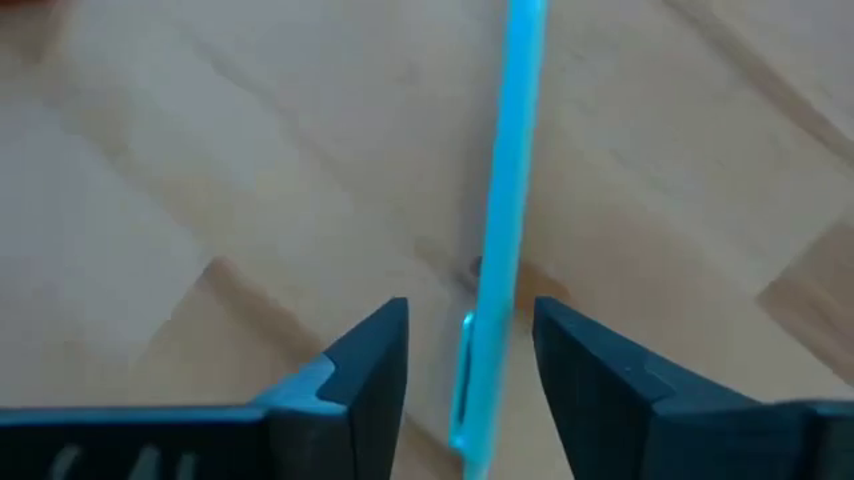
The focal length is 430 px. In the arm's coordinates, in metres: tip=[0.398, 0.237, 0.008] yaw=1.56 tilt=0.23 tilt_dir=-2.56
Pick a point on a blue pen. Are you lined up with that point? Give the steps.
Blue pen: pixel (505, 200)
Where the gripper would land: (477, 312)
Gap right in the picture ≈ 0.006 m
Gap up in the picture ≈ 0.028 m
Picture right, in the arm's axes = (cos(yaw), sin(yaw)) = (cos(1.56), sin(1.56)) = (0.011, 1.000)
Picture up, in the arm's axes = (-sin(yaw), cos(yaw)) = (-1.000, 0.011)
Move = gap right × picture right + gap up × picture up = 0.006 × (0.011, 1.000) + 0.028 × (-1.000, 0.011) = (-0.028, 0.006) m
New position = tip + move = (0.398, 0.237) + (-0.028, 0.006) = (0.370, 0.243) m
Length of the move = √((-0.028)² + 0.006²) = 0.029 m
Lined up (within 0.02 m)? 0.029 ≥ 0.02, so no
